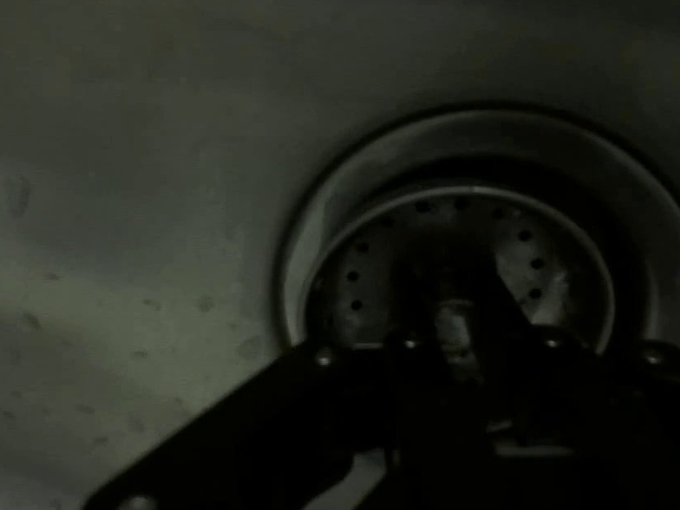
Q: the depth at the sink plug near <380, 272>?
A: Estimated at 16.6 cm.
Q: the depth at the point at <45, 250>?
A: Estimated at 18.0 cm.
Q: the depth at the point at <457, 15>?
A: Estimated at 14.0 cm.
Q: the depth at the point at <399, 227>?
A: Estimated at 16.1 cm.
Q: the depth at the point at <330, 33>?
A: Estimated at 14.6 cm.
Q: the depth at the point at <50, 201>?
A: Estimated at 17.3 cm.
